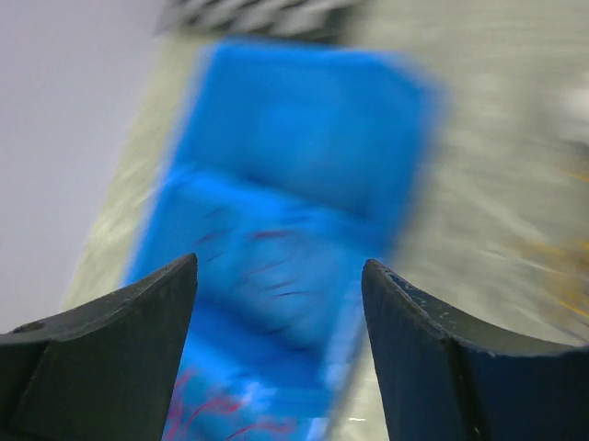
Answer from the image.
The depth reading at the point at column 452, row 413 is 67 millimeters.
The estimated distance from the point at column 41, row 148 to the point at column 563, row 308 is 634 millimeters.
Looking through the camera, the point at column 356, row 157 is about 409 millimeters away.
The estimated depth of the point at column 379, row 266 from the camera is 131 millimeters.
